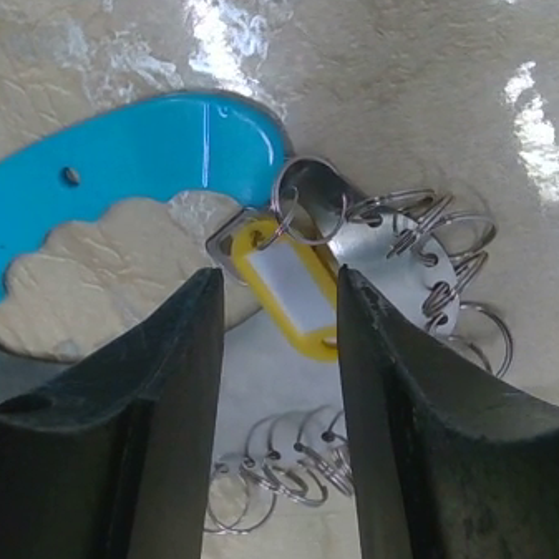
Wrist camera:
The small yellow key is fixed in place; which horizontal direction should the blue segment be shifted to reach it?

right

Judging by the image, which way, down or up, should the blue segment go to reach the small yellow key?

down

